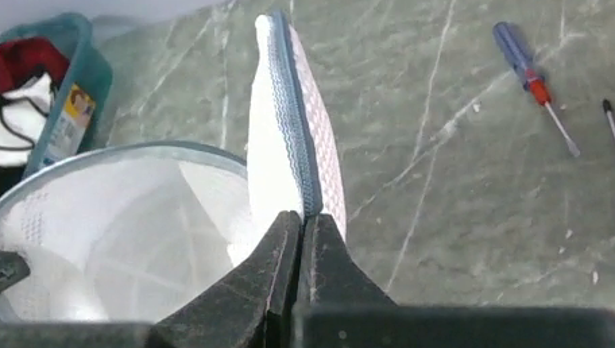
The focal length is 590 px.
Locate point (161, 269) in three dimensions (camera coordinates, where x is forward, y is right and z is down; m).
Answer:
(0.315, -0.077, 0.050)

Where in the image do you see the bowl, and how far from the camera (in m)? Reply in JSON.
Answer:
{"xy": [111, 224], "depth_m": 0.316}

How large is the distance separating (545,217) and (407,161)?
0.14 metres

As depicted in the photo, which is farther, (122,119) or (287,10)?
(122,119)

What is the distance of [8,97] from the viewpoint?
0.82 metres

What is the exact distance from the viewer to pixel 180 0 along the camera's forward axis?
824 mm

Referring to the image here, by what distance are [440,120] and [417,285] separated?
0.16 m

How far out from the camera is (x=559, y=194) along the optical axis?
1.543 feet

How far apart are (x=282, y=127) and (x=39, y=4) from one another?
2.777ft

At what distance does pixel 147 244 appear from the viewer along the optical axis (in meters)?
0.32

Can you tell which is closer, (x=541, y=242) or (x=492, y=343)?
(x=492, y=343)

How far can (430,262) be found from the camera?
1.637 ft

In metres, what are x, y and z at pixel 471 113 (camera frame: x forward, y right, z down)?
(0.543, 0.154, -0.056)

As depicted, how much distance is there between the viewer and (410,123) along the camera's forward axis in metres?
0.57

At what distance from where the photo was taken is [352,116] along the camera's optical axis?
61.0 centimetres

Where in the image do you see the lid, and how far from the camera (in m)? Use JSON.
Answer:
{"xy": [287, 128], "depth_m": 0.150}

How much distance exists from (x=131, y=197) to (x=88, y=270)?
0.158 feet

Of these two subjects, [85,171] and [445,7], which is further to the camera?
[445,7]

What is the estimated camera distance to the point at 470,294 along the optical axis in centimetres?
47.1
